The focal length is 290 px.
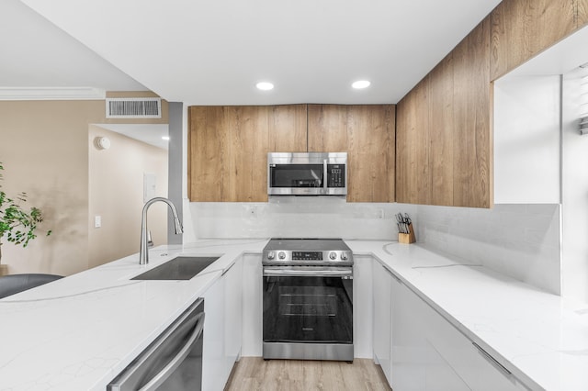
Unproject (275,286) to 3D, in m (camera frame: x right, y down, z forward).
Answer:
(-0.15, 0.74, 2.35)

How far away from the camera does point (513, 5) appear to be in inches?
47.8

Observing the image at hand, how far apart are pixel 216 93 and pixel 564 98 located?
2.25m

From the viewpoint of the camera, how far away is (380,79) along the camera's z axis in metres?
2.18

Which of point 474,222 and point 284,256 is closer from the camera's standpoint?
point 474,222

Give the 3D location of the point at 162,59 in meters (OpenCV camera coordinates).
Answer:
(-0.84, -0.87, 1.85)

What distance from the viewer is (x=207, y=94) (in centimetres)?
251

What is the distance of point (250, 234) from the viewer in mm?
3041

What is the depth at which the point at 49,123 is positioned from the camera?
3043mm

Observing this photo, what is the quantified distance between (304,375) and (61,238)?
9.13 ft

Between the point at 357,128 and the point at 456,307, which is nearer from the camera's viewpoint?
the point at 456,307

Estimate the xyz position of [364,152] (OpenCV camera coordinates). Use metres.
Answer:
(0.67, -0.41, 2.77)

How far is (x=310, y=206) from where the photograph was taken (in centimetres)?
303

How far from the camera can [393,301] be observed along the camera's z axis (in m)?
1.94

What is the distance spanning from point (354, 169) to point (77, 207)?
2871mm

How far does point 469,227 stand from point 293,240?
152 cm

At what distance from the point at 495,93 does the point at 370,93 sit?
3.97 ft

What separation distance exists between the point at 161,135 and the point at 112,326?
296 centimetres

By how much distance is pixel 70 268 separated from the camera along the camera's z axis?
303 centimetres

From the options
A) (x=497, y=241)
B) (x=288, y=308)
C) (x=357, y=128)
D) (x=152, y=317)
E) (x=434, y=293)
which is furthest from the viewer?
(x=357, y=128)

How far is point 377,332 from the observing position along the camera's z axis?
2287 mm

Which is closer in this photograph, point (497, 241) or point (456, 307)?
point (456, 307)

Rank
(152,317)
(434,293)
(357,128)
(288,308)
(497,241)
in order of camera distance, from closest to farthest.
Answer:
1. (152,317)
2. (434,293)
3. (497,241)
4. (288,308)
5. (357,128)
